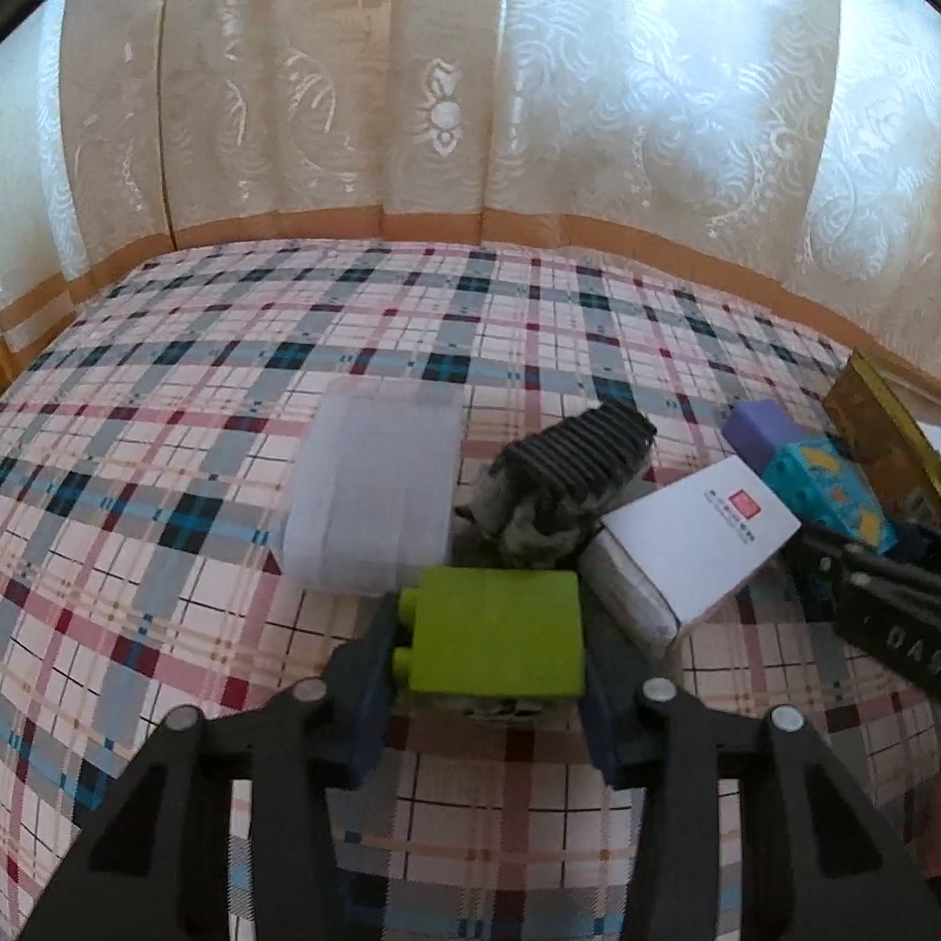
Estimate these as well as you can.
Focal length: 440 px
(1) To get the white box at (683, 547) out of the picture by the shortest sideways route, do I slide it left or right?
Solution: right
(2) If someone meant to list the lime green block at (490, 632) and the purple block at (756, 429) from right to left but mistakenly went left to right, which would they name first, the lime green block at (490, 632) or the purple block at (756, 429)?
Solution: the lime green block
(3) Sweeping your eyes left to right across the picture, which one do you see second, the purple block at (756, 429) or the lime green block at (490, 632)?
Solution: the purple block
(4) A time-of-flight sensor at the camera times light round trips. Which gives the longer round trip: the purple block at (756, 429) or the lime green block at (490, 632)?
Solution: the purple block
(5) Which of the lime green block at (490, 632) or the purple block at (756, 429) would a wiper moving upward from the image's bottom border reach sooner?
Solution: the lime green block
